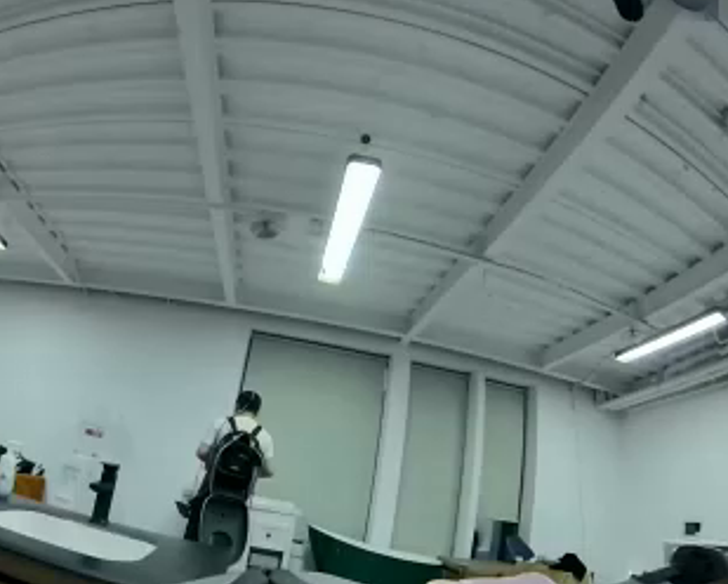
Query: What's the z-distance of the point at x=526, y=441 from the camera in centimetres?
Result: 416 centimetres
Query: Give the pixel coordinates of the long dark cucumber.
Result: Not visible
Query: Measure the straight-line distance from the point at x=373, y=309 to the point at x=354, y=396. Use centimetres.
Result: 98 centimetres
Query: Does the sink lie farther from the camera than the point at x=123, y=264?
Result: No
